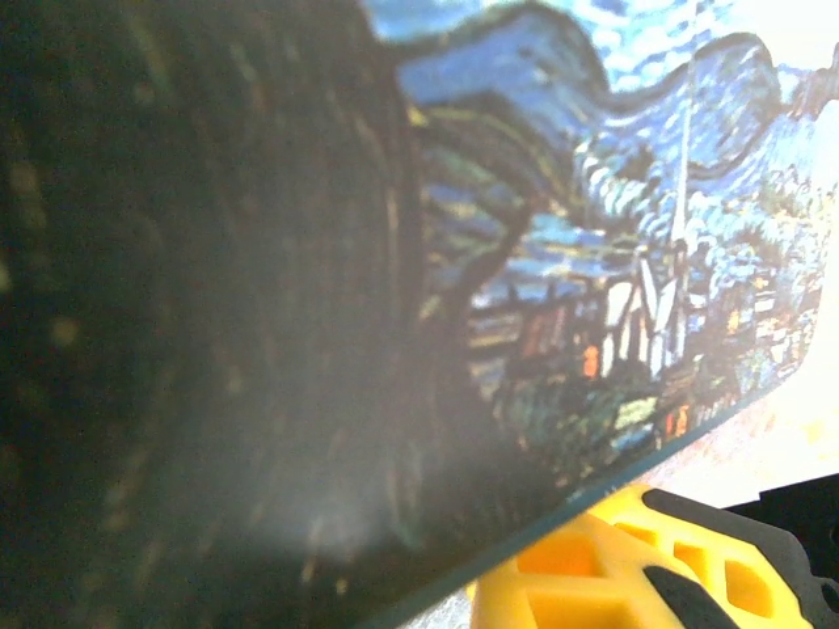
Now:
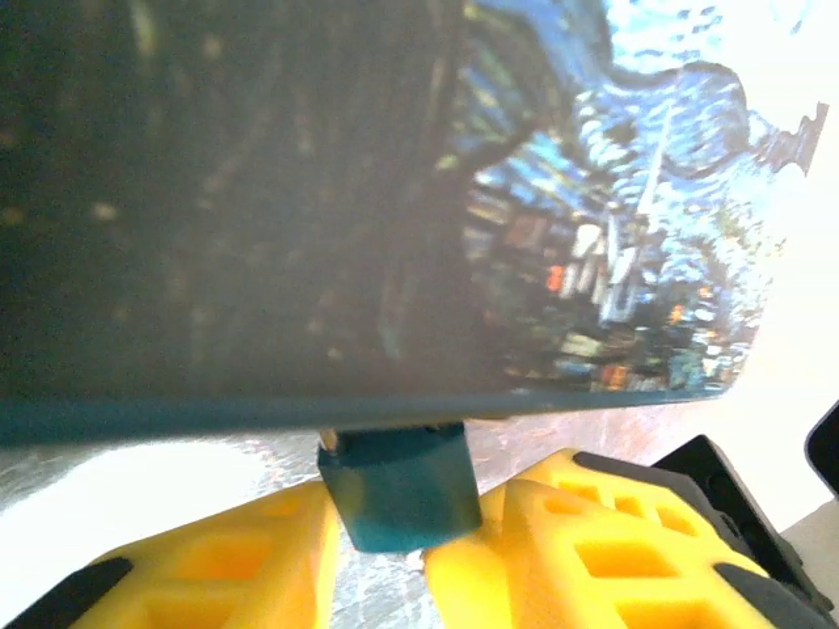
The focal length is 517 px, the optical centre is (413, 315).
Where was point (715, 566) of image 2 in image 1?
moved
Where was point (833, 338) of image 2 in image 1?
out of view
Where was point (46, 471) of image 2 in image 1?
out of view
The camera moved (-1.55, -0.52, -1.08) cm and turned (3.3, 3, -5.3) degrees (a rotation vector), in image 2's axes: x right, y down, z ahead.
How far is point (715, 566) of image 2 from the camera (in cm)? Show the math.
In image 1: it moved, so can't triangulate
Depth by eye ≈ 6.2 cm
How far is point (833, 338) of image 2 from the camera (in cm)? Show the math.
In image 1: out of view, so can't triangulate
Depth by eye ≈ 54.6 cm
